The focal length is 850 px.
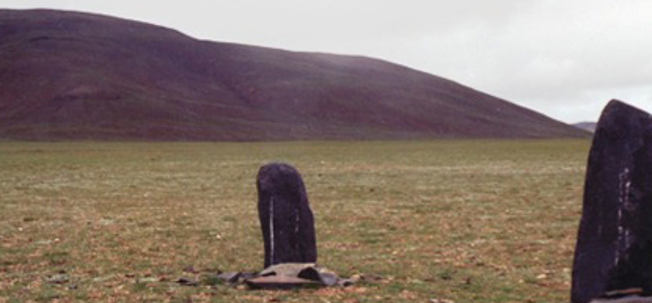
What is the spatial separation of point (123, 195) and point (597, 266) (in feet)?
86.6

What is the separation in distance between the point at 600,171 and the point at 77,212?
2079 centimetres

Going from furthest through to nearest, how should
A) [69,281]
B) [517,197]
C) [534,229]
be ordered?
[517,197]
[534,229]
[69,281]

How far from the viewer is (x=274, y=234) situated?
17333mm

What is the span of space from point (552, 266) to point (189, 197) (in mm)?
20232

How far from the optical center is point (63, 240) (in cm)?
2224

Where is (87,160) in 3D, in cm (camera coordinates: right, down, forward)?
(-1975, 77, 6943)

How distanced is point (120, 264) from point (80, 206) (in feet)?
46.7

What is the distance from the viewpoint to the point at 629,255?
1344 cm

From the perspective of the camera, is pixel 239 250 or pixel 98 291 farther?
pixel 239 250

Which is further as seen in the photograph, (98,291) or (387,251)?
(387,251)

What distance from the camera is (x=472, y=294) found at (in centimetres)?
1529

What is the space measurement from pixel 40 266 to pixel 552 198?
22.2 meters

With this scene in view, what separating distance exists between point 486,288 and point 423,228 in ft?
30.0

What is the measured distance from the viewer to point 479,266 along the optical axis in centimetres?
1861

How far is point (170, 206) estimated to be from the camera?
31.6 m

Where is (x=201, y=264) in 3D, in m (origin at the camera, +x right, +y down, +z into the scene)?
(-2.76, 2.52, 18.72)

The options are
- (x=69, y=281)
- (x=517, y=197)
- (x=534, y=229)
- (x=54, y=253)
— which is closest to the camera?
(x=69, y=281)

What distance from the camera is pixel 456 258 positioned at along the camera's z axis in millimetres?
19623

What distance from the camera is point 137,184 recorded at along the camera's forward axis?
43.2 metres

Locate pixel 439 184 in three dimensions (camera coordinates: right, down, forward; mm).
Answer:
(5649, 1657, 42739)

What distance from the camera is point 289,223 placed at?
17.4 m

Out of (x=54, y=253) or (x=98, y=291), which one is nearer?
(x=98, y=291)
